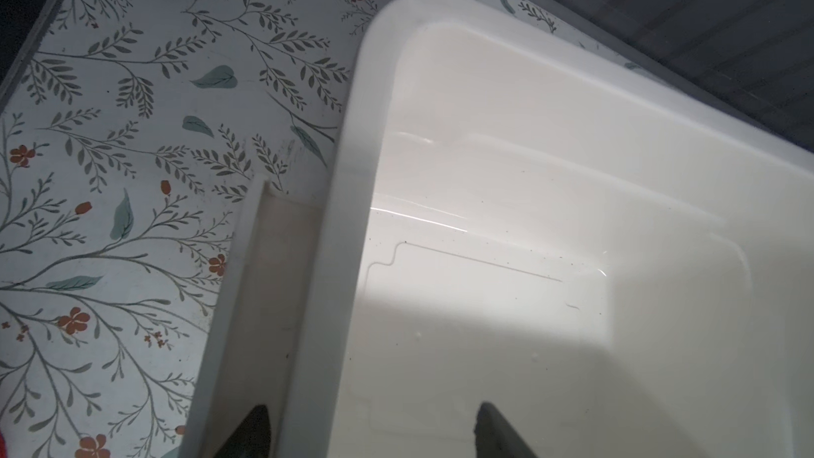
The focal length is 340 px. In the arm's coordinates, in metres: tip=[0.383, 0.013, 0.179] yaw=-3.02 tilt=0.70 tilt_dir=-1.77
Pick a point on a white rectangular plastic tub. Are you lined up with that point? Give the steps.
White rectangular plastic tub: pixel (582, 258)
Going straight down, the gripper lands at: (311, 350)
Gap right in the picture ≈ 0.245 m
Gap up in the picture ≈ 0.070 m
Picture right, in the arm's axes = (cos(yaw), sin(yaw)) = (cos(-3.02), sin(-3.02)) = (-0.993, -0.121)
Picture up, in the arm's axes = (-sin(yaw), cos(yaw)) = (0.121, -0.993)
Move = gap right × picture right + gap up × picture up = 0.245 × (-0.993, -0.121) + 0.070 × (0.121, -0.993) = (-0.235, -0.099) m
New position = tip + move = (0.383, 0.013) + (-0.235, -0.099) = (0.148, -0.086) m
Distance to move = √((-0.235)² + (-0.099)²) = 0.255 m
Lined up (within 0.02 m)? 0.255 ≥ 0.02, so no
